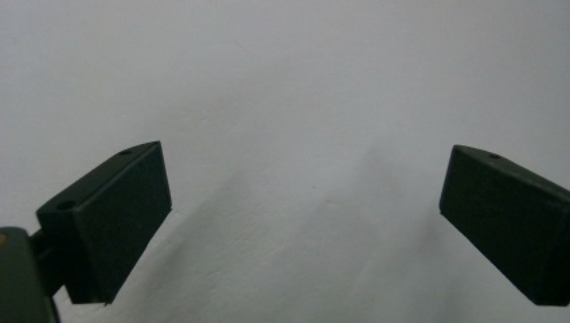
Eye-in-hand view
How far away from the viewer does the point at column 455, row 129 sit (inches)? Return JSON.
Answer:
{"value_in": 5.6}
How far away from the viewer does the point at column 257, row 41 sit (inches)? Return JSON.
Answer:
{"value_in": 6.4}
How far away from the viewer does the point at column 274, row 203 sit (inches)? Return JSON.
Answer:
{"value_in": 4.8}
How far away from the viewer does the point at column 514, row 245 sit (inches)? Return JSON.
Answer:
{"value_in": 2.7}
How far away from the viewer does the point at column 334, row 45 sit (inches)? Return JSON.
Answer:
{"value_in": 6.5}
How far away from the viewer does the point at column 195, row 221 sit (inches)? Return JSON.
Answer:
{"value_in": 4.6}
